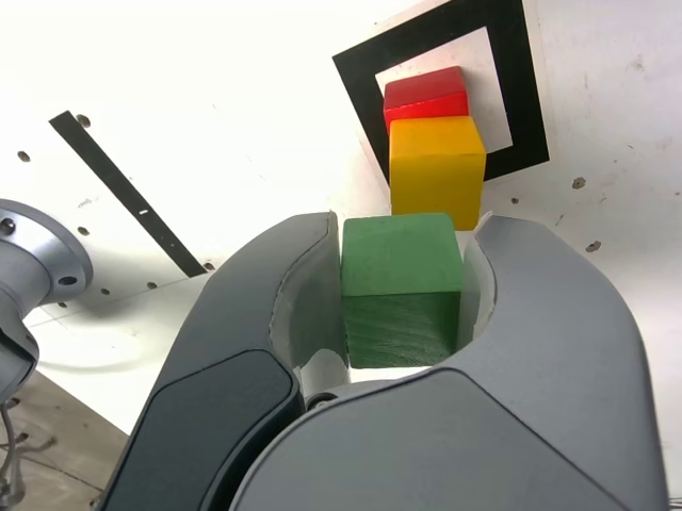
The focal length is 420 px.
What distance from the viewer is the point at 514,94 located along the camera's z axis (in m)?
0.230

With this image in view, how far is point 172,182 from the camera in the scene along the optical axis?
29.4cm

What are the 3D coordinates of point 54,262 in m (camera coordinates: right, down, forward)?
(-0.230, 0.005, 0.335)

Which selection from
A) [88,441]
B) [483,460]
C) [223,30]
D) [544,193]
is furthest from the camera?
[88,441]

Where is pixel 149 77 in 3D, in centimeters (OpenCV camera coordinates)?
(-11.3, -10.7, 24.7)

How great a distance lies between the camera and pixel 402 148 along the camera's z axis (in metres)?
0.182

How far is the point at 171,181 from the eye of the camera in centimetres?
29.3

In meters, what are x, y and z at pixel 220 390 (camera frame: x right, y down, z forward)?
(-0.020, 0.022, 0.069)

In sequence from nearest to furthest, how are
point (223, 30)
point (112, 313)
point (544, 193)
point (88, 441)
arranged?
point (223, 30)
point (544, 193)
point (112, 313)
point (88, 441)

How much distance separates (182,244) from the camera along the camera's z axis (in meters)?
0.330

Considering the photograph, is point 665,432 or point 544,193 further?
point 665,432

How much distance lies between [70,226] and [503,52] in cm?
33.3

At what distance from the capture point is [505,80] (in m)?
0.226

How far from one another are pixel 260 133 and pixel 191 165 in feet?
0.188

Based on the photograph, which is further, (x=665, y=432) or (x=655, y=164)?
(x=665, y=432)

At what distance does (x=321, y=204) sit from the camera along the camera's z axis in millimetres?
291

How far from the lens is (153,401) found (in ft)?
0.227

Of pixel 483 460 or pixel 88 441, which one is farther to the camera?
pixel 88 441

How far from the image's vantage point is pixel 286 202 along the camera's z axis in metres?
0.294

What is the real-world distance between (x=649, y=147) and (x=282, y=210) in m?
0.230

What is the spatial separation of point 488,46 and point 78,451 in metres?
3.170

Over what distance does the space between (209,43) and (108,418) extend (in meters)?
0.515

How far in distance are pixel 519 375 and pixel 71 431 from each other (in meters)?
2.969
